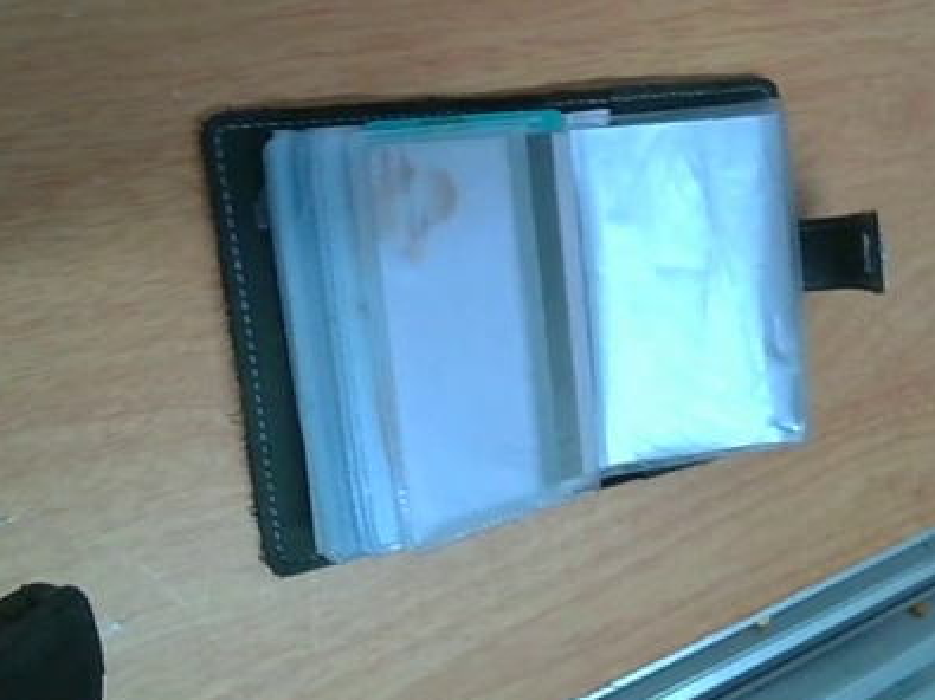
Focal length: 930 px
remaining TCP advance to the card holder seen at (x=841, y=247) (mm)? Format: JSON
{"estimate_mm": 165}

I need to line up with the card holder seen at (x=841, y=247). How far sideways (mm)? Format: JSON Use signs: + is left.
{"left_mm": -85}

